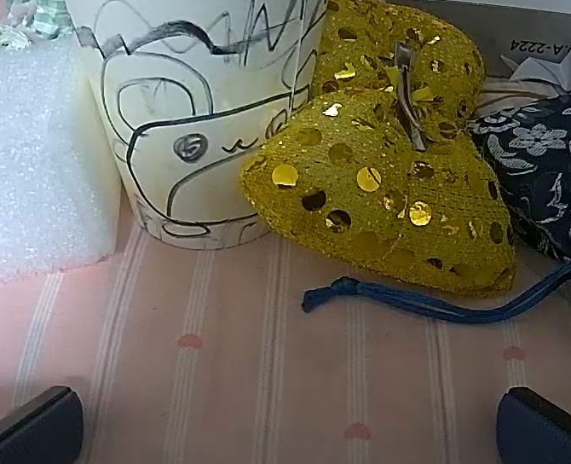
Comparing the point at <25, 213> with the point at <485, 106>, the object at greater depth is the point at <485, 106>.
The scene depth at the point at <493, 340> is 16.7 cm.
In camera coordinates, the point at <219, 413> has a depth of 15.2 cm.
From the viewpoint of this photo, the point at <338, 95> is 16.6 cm away.
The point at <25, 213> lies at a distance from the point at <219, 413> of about 7.3 cm.
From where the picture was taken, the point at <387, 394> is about 15.6 cm away.
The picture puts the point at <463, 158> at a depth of 17.2 cm.
